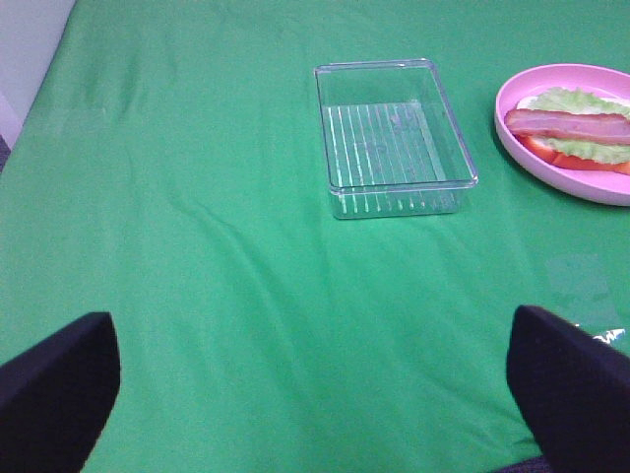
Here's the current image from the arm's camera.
**from the fingertips, is the round pink plate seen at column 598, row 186 under 0.17m away**
nope

